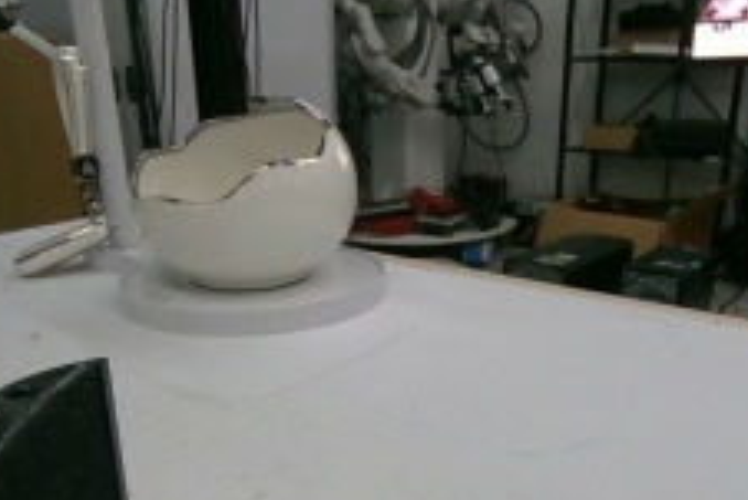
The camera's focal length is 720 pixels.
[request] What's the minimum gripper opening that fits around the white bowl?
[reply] 4.9 inches
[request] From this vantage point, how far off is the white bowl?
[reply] 15.0 inches
